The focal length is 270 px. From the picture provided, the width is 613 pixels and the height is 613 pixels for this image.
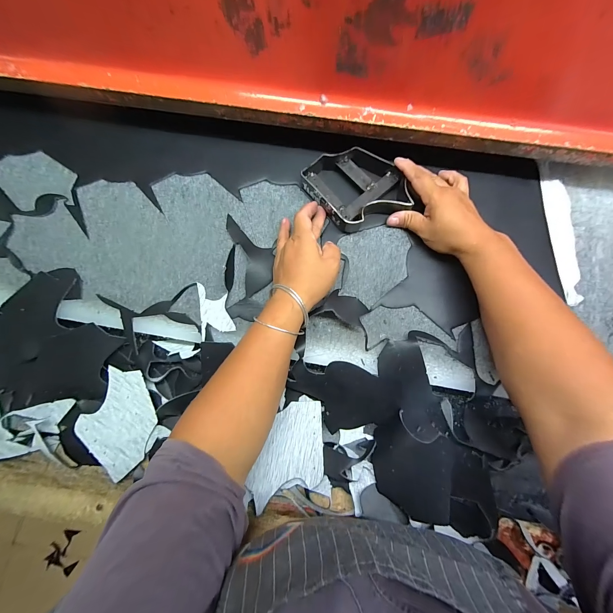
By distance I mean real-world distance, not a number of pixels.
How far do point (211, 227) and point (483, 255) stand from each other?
35.5 centimetres

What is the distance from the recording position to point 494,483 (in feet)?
1.186

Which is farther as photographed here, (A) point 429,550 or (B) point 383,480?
(B) point 383,480

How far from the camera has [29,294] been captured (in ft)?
1.229

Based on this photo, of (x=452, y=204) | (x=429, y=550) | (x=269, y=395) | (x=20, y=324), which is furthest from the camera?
(x=20, y=324)

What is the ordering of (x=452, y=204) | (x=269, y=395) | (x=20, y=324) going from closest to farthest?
(x=269, y=395), (x=452, y=204), (x=20, y=324)

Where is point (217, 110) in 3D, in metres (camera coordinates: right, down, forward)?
(-0.117, -0.257, 0.357)

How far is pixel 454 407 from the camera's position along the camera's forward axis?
0.386 m

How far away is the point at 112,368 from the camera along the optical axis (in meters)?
0.382

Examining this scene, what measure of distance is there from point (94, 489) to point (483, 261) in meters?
0.539

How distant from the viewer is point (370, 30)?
26.7 centimetres

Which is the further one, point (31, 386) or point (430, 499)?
point (31, 386)

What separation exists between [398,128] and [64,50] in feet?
1.410

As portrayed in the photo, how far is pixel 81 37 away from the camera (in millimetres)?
334

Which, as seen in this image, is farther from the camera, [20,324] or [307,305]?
[20,324]

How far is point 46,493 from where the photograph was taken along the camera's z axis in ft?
1.045

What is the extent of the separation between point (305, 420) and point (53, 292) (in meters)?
0.385

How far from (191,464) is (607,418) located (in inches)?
14.27

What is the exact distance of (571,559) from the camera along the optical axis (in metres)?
0.204

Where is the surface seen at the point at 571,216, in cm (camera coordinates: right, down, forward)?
(37.6, -12.7, 38.7)

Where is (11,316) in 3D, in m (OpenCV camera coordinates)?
(-0.409, 0.014, 0.379)

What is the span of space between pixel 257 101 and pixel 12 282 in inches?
16.29

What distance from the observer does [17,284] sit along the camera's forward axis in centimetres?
37.5
